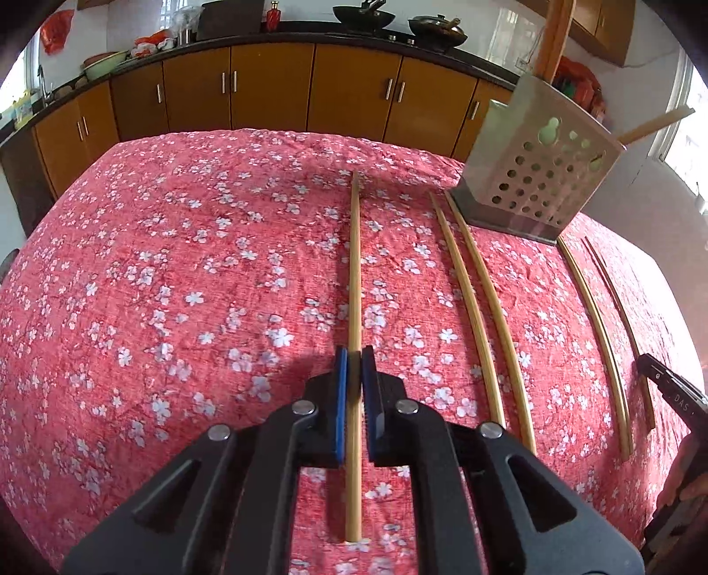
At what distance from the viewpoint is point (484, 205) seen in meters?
0.207

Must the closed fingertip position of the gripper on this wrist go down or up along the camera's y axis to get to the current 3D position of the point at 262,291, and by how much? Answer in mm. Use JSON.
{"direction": "up", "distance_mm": 33}

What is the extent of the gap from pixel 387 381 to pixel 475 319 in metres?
0.085

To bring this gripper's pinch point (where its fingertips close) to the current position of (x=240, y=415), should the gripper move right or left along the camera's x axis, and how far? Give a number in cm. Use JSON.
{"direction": "left", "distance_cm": 5.0}

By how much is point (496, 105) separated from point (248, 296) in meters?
0.228

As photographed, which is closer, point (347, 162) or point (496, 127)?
point (496, 127)

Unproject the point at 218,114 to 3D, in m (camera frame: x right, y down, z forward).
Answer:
(-0.648, -0.842, 0.996)

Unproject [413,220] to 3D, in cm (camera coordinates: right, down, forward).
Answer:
(4.8, -5.4, 20.8)

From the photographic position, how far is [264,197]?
19.7 cm

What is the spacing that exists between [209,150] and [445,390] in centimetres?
30.6

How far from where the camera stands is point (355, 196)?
21.0 cm

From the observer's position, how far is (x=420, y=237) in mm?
196

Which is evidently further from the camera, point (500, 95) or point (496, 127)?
point (500, 95)

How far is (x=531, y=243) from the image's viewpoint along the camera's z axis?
0.229m

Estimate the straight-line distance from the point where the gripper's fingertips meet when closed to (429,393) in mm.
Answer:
42

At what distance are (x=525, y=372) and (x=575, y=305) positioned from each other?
0.111 m

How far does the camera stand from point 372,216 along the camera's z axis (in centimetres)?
20.1

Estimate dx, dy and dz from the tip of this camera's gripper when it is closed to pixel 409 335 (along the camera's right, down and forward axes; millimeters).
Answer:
(31, -9, 14)

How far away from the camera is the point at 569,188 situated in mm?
176

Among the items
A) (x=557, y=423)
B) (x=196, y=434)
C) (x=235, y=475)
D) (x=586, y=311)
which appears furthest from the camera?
(x=586, y=311)

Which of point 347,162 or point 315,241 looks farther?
point 347,162

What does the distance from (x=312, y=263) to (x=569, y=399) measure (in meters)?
0.197

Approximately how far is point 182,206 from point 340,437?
0.202m

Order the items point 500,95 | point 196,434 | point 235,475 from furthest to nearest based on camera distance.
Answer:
point 500,95, point 196,434, point 235,475

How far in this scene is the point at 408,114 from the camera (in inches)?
42.53

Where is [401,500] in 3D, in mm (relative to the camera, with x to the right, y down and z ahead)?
(21, 92, 91)

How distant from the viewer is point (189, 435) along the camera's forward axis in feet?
0.303
